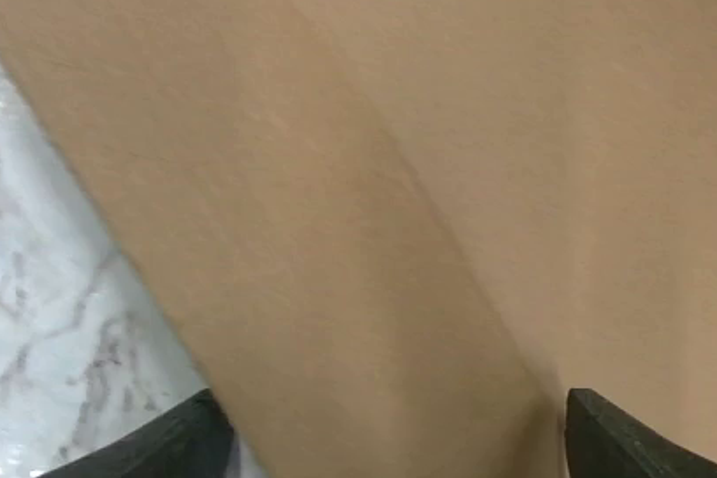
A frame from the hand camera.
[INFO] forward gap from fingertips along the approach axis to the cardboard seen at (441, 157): 4.6 centimetres
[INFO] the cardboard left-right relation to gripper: right
